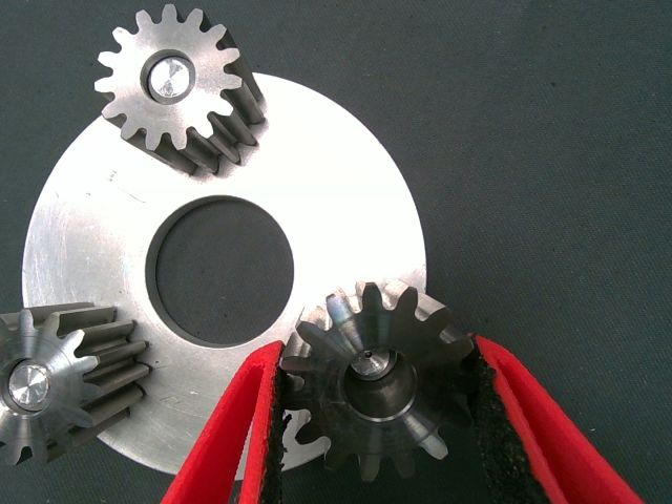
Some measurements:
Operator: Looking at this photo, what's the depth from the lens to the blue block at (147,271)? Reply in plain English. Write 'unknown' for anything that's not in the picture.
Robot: unknown
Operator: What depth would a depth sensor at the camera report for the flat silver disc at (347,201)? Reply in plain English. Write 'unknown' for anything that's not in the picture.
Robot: It's about 133 millimetres away.
